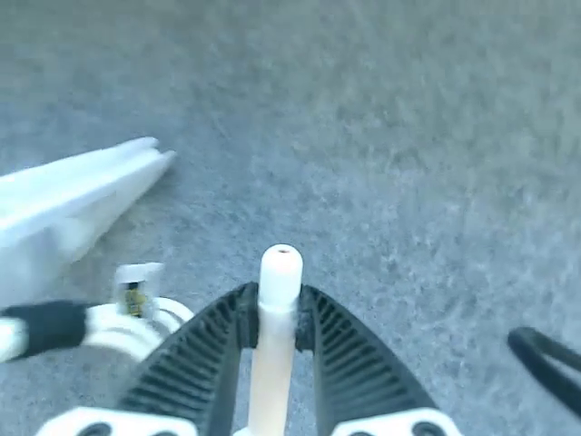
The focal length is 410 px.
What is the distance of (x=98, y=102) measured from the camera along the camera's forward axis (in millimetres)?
338

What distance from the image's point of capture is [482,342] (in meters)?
0.244

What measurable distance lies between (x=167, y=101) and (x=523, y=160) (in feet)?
0.835

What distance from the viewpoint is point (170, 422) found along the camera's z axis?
7.7 cm

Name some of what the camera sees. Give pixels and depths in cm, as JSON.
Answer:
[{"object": "white cylindrical pen", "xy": [280, 265], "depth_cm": 11.8}]

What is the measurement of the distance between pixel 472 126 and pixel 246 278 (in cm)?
17.9

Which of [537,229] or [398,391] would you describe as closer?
[398,391]

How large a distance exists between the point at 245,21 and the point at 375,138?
13.4cm

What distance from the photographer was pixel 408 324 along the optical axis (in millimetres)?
256

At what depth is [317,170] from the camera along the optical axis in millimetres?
282

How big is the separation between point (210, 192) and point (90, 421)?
0.239 m

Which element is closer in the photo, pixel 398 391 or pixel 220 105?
pixel 398 391

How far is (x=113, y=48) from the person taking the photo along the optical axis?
13.27 inches

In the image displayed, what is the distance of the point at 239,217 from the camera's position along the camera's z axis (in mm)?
294

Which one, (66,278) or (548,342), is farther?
(66,278)

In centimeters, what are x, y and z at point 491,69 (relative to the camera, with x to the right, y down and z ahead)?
(11.9, -9.3, 25.6)

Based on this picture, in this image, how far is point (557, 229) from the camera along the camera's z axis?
23.9 centimetres

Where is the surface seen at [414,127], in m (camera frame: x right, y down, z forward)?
(0.074, -0.059, 0.266)
